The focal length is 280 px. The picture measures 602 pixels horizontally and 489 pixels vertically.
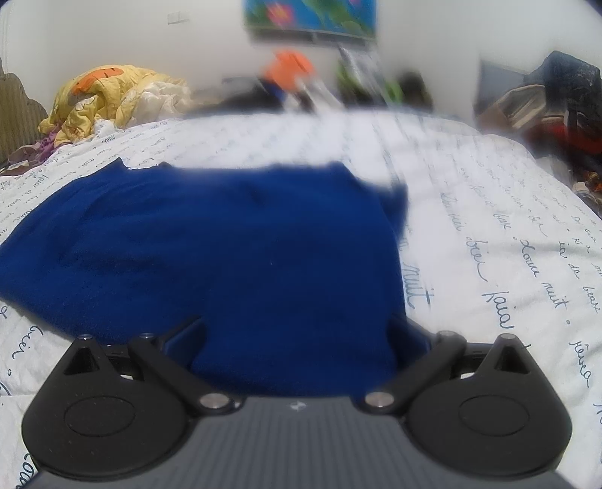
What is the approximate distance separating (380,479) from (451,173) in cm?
42.5

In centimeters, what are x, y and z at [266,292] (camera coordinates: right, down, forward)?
(-1.8, 2.0, 14.1)

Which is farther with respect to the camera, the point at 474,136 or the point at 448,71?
the point at 448,71

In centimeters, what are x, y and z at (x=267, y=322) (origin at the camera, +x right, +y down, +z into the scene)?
(-1.6, 3.1, 12.5)

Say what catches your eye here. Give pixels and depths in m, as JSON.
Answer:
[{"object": "yellow quilt", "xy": [113, 98], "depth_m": 0.712}]

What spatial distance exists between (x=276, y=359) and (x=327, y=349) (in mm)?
22

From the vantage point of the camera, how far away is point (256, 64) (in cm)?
187.6

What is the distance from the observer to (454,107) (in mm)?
1999

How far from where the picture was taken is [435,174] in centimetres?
35.3

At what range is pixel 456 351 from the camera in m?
0.072

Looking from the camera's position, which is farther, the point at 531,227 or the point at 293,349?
the point at 531,227

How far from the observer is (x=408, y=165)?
37.5cm

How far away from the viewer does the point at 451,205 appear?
0.282m

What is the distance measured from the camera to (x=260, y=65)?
1.893 metres

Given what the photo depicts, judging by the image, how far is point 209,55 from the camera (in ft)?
5.612

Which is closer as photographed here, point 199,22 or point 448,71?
point 199,22

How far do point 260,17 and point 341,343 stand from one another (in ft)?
8.088

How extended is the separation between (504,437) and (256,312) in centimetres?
11.3
